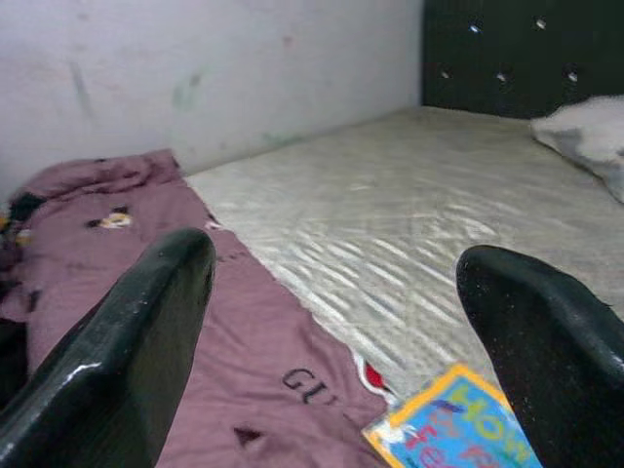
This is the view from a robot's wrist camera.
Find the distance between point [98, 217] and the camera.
1058 millimeters
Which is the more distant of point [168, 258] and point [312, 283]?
Point [312, 283]
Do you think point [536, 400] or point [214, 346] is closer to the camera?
Point [536, 400]
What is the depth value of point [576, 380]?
62 millimeters
